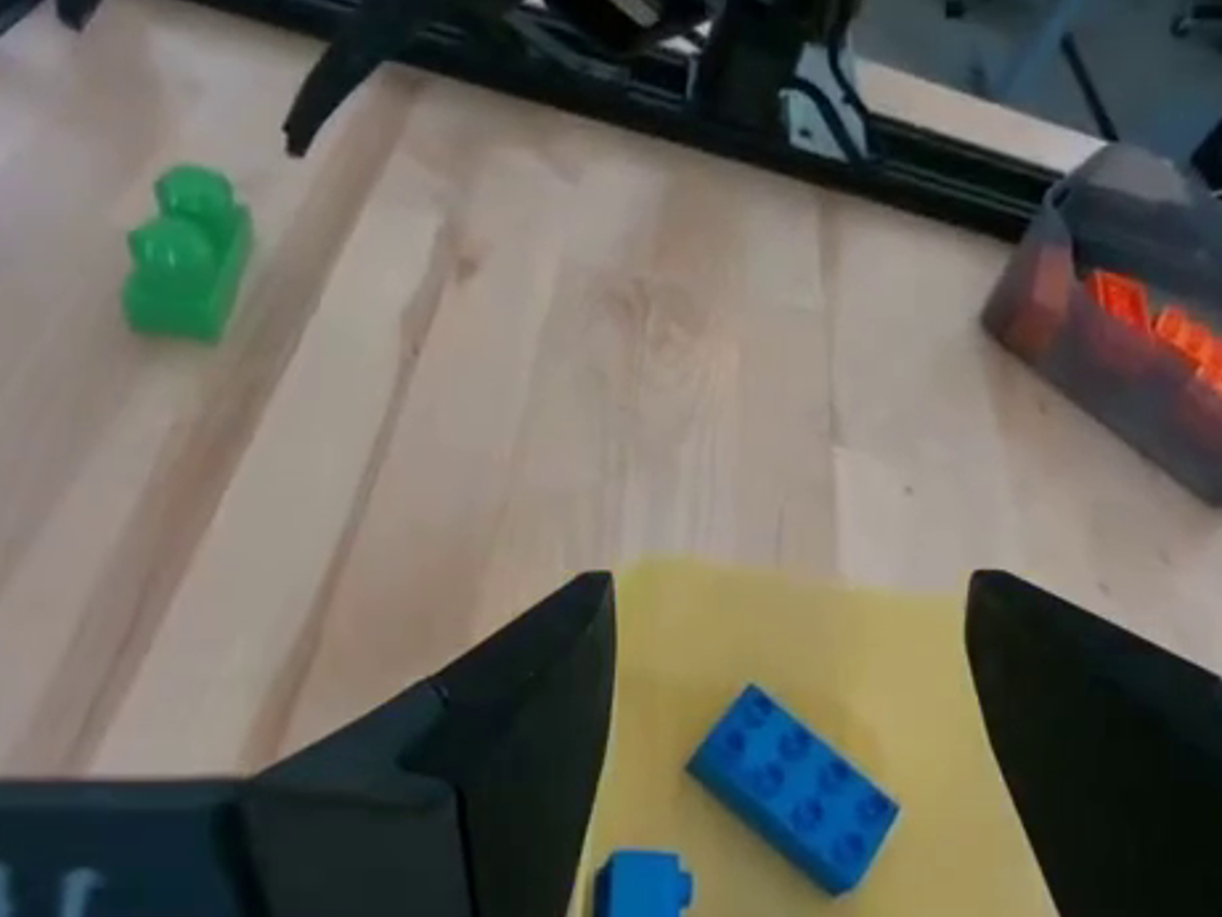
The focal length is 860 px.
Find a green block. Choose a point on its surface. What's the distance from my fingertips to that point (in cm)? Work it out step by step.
Where the fingertips would meet: pixel (789, 604), depth ≈ 10.9 cm
Green block: pixel (192, 242), depth ≈ 31.4 cm
Ahead = object depth - fingertip depth = 31.4 - 10.9 = 20.5 cm
Right of the fingertips ≈ -20.0 cm
Down from the fingertips ≈ -9.8 cm
Distance = √(ahead² + right² + down²) = √(20.5² + (-20.0)² + (-9.8)²) = 30.3 cm
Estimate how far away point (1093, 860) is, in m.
0.08
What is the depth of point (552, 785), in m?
0.08
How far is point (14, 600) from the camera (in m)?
0.26
